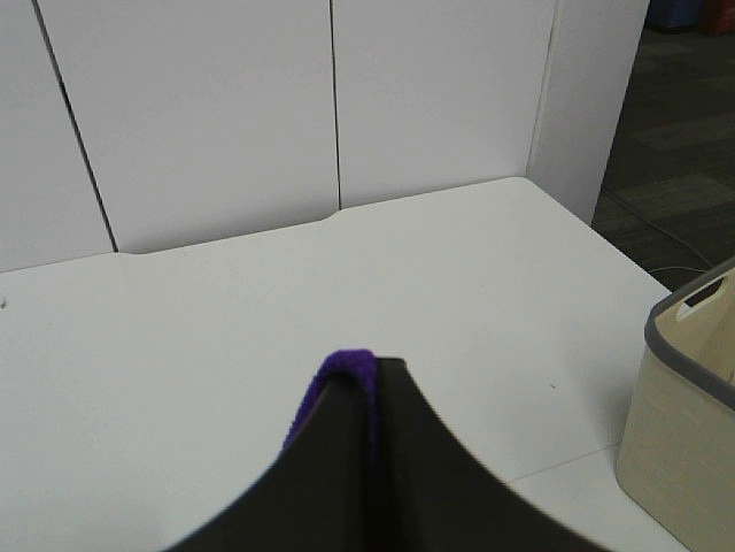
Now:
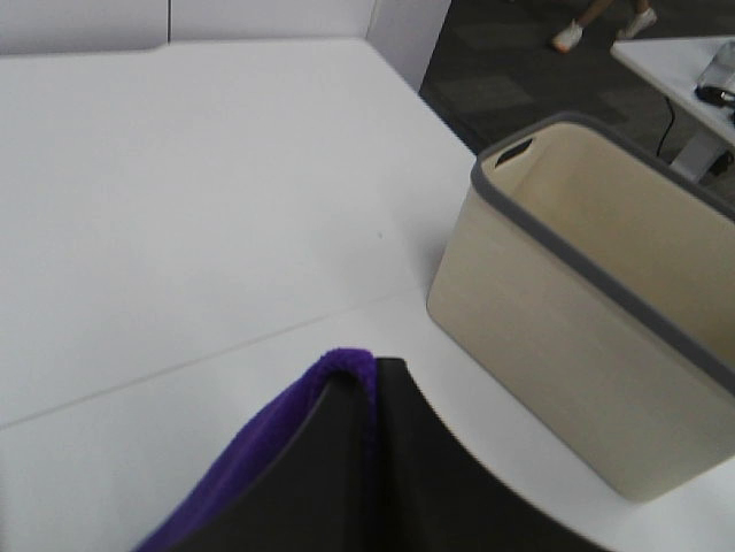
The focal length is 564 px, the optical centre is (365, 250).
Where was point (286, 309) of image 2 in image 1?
hidden
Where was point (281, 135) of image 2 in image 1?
[444, 283]
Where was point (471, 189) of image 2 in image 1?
[647, 348]
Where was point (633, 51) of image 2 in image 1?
out of view
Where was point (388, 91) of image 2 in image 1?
[554, 224]
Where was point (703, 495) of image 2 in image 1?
out of view
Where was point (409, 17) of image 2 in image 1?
[572, 144]
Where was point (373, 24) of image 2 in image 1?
[533, 159]
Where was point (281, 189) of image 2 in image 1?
[445, 340]
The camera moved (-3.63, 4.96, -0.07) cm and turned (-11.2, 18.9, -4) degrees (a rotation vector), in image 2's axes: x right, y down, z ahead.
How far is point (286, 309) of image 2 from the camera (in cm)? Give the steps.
In image 1: hidden, so can't triangulate
Depth ≈ 60.0 cm
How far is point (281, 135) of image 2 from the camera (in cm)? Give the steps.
In image 1: (444, 283)
Lens distortion: small
Corrected for the turn = (444, 283) rotated by (11.2, -18.9, 4) degrees = (257, 170)
Parallax in y = 170 − 135 = 35 px
Pixels from centre = 170 − 250 = -80 px
Depth = (focal length × move down − pixels from centre × move ahead) / parallax = (564 × 4.96 − (-80) × (-0.07)) / 35 = (2797.44 − 5.6) / 35 = 2791.84 / 35 = 79.8 cm
